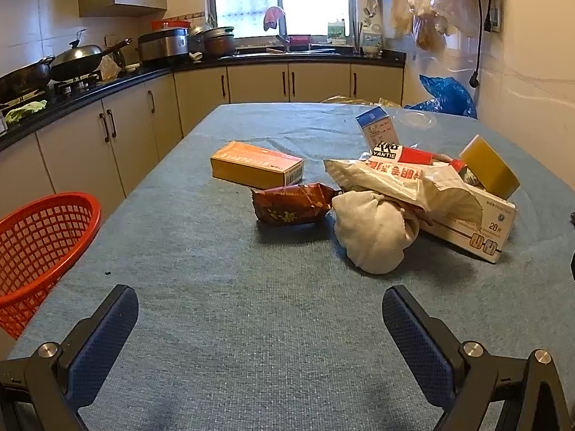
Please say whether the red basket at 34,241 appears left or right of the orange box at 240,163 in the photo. Left
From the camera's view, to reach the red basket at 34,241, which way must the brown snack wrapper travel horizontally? Left
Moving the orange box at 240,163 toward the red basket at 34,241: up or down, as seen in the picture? Down
